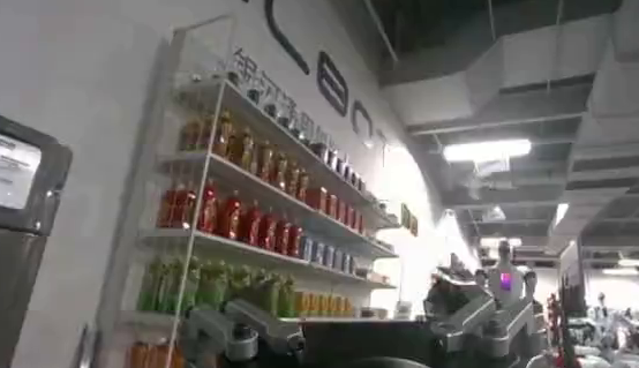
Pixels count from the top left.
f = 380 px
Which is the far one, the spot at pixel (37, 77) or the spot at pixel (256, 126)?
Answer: Probably the spot at pixel (256, 126).
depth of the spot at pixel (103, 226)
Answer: Roughly 1.48 m from the viewpoint.
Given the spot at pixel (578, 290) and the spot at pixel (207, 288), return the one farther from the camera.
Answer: I'd go with the spot at pixel (578, 290).
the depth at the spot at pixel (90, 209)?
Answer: About 1.44 m.
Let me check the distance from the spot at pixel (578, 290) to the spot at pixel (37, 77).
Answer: Best guess: 5.38 m.
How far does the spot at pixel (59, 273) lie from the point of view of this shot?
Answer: Around 1.33 m.
